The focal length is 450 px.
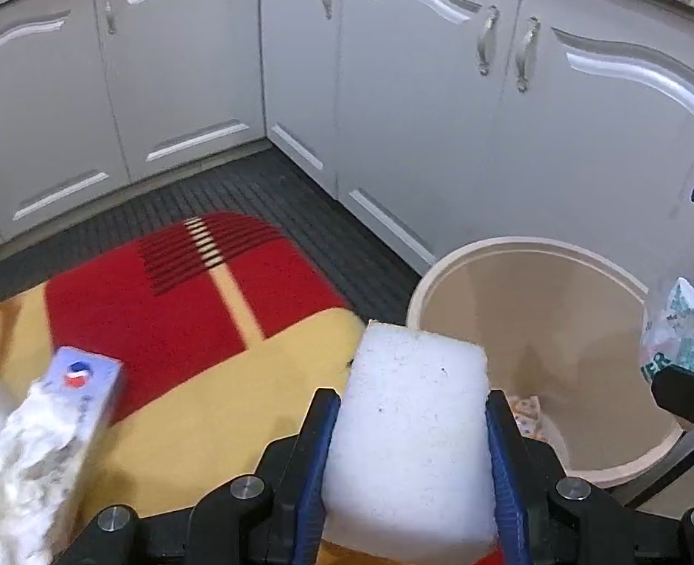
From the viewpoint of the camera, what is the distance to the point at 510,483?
7.6 cm

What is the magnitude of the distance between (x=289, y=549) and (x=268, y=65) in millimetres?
1359

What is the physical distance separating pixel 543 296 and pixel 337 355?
30.6 centimetres

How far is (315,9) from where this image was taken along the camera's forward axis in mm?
893

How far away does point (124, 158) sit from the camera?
1.20 m

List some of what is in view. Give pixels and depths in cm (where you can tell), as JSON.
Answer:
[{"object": "crumpled white tissue", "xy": [18, 491]}, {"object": "cream bin", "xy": [562, 293], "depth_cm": 45.3}, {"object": "white foam block", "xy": [410, 447], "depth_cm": 9.4}]

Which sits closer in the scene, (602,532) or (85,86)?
(602,532)

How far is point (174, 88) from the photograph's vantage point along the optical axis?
1161 mm

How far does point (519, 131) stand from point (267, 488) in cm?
61.8

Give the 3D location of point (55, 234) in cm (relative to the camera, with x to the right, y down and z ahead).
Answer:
(-90.7, -15.2, 118.7)

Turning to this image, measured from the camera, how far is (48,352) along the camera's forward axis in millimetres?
254

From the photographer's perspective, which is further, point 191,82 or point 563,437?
point 191,82

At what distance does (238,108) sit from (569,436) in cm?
126.1

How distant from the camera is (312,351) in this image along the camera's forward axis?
25.7 centimetres

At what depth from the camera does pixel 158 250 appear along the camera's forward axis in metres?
0.33

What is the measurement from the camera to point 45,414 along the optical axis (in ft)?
0.56

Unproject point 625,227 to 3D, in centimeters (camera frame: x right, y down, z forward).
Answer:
(34.4, -7.2, 48.5)

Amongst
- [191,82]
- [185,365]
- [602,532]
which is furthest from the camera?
[191,82]
